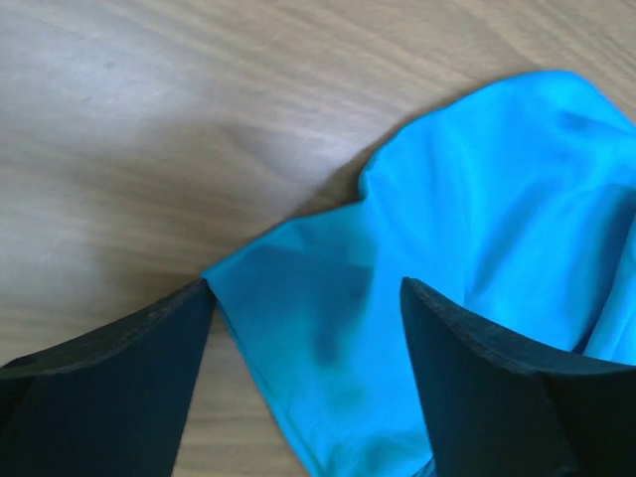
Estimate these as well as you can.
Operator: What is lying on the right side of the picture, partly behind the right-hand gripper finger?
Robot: A blue cloth
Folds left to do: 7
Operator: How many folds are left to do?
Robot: 7 folds
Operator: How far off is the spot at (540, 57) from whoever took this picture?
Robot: 0.180 metres.
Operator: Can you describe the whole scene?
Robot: A bright blue piece of fabric lies loosely on a brown wood-grain surface. Two dark gripper fingers reach in from the bottom edge, on either side of a corner of the fabric.
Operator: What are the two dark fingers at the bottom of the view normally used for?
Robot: They are used to grip and pick up objects.
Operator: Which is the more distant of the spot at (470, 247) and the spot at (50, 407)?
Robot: The spot at (470, 247).
